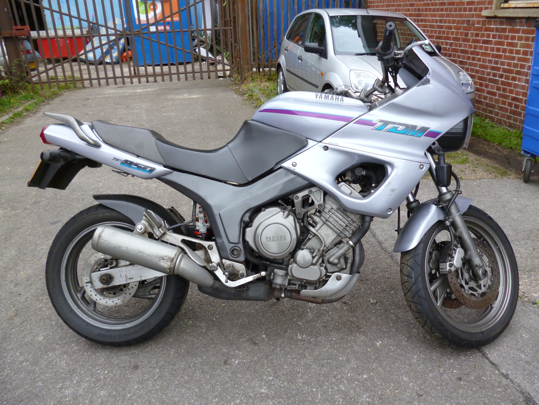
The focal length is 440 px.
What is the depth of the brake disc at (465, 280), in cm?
182.2
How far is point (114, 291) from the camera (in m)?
1.828
